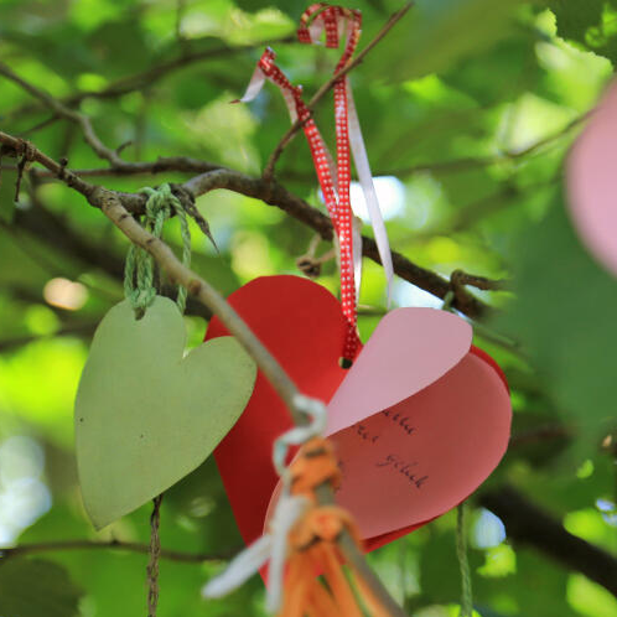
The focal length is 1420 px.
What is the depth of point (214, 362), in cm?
52.6
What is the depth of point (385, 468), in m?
0.576
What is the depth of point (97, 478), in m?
0.529
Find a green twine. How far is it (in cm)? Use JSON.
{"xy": [463, 587], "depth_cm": 54.0}
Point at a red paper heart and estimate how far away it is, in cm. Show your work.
Location: (363, 408)
Endpoints: (208, 336), (504, 447)
Apparent size = sqrt((504 - 208)**2 + (447 - 336)**2) = 316 px
True size ~ 12.8 cm
Distance from the camera = focal length * true size / apparent size = 1420 * 12.8 / 316 = 57.5 cm
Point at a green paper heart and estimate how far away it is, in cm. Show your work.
Location: (153, 408)
Endpoints: (92, 519), (185, 328)
Apparent size = sqrt((185 - 92)**2 + (519 - 328)**2) = 212 px
True size ~ 7.9 cm
Distance from the camera = focal length * true size / apparent size = 1420 * 7.9 / 212 = 52.9 cm
